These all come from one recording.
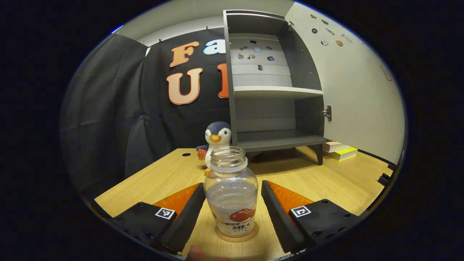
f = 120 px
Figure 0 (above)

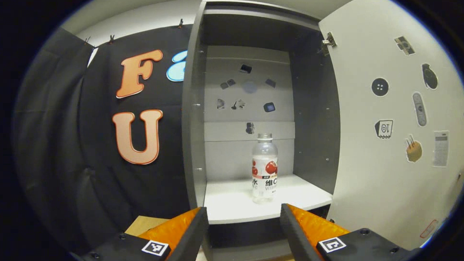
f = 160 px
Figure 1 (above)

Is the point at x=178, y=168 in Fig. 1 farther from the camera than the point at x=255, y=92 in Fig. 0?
Yep
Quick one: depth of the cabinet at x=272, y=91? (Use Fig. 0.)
33.9 cm
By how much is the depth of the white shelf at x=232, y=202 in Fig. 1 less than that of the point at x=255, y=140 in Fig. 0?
5.8 cm
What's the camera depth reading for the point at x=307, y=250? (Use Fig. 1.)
5.7 cm
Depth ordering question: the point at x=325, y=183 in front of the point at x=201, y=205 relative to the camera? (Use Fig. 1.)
Nope
